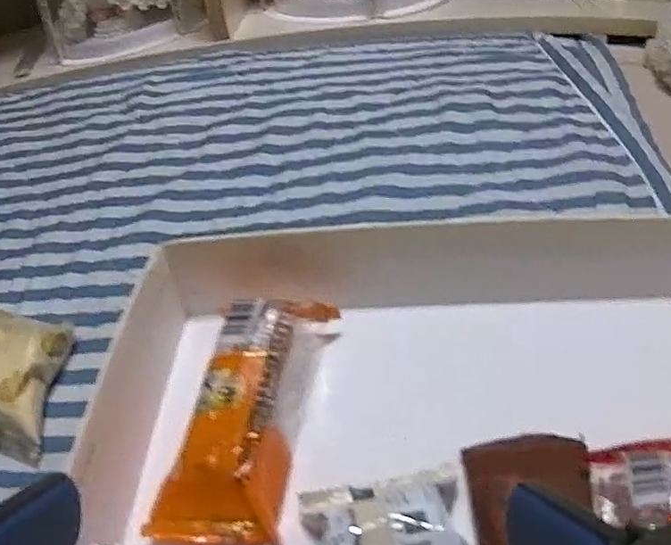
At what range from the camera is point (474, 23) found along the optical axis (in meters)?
0.582

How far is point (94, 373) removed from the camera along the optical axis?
1.095 ft

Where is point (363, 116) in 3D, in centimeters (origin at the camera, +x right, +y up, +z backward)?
(2.1, 11.4, -47.7)

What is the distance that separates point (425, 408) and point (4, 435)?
20.9 cm

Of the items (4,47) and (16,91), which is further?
(4,47)

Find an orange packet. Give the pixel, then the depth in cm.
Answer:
(239, 440), 25.8 cm

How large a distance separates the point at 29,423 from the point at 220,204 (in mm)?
190

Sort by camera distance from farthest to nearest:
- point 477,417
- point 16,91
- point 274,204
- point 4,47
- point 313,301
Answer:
point 4,47 → point 16,91 → point 274,204 → point 313,301 → point 477,417

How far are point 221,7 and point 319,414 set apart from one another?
1.418 ft

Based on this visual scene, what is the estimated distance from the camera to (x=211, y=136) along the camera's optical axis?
1.582 ft

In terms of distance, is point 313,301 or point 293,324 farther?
point 313,301

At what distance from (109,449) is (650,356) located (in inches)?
10.14

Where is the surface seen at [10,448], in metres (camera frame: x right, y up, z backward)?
(-0.164, -0.087, -0.298)

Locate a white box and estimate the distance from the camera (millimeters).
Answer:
(476,252), 325 millimeters

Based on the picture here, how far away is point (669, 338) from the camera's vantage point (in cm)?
30.8

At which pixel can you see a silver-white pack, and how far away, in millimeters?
[386, 533], 222 millimeters

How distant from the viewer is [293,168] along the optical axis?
0.442m

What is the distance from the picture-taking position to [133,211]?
0.429 metres

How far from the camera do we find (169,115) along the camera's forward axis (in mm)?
510

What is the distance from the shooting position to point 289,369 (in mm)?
294

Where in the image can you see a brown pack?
[520,466]
